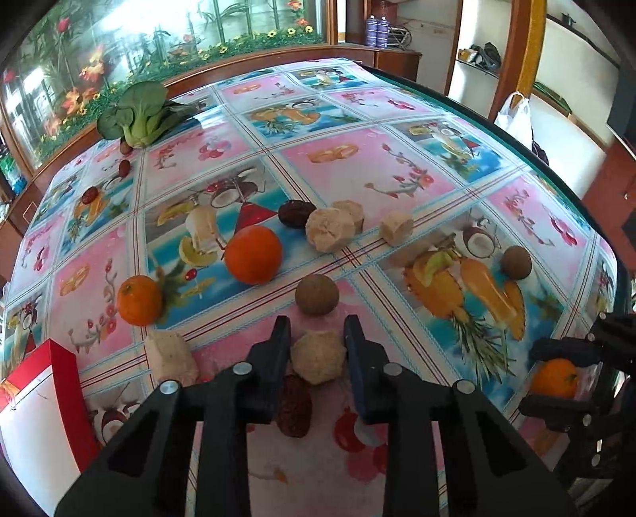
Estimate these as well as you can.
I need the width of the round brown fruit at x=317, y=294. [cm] 2.3
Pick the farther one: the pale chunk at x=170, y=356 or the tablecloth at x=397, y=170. tablecloth
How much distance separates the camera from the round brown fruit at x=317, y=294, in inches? 4.7
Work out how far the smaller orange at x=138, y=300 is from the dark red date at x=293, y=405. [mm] 103
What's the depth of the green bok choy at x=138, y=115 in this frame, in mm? 231
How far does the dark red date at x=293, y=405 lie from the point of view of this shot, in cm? 9.4
